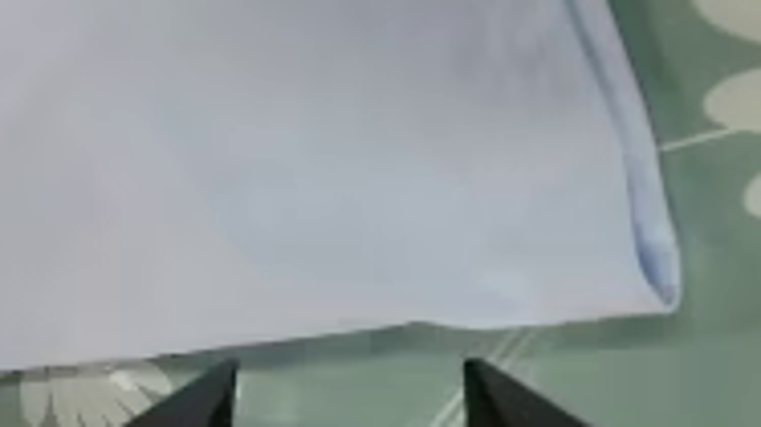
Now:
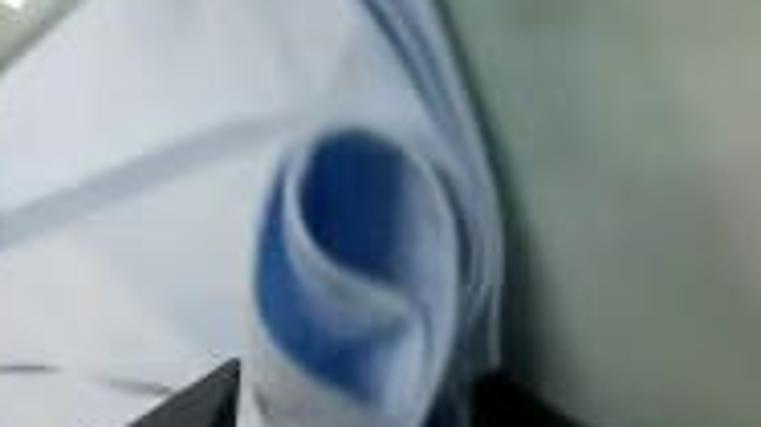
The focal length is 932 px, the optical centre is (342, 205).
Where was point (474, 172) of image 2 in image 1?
out of view
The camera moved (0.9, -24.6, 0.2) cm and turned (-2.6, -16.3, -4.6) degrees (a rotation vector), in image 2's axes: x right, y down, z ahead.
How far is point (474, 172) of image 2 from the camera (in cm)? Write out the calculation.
Match in image 1: out of view, so can't triangulate
Depth by eye ≈ 15.0 cm
